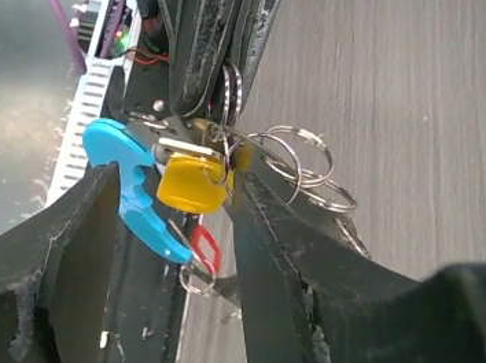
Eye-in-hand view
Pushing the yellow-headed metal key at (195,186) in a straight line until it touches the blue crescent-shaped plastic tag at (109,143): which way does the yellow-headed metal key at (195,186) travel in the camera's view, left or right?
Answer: Left.
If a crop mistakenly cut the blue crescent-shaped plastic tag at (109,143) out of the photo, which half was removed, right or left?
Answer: Left.
